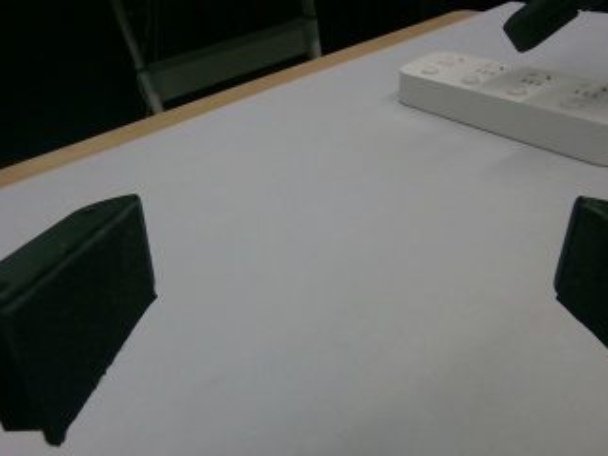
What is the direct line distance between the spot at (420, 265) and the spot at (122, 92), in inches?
I'd say 70 in.
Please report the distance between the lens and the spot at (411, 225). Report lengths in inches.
I'd say 10 in.
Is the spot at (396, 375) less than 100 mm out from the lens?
No.
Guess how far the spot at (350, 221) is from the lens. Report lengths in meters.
Its depth is about 0.28 m.
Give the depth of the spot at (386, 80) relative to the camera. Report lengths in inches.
I'd estimate 18 in.
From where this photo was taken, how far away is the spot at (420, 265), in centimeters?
It's 23 cm away.
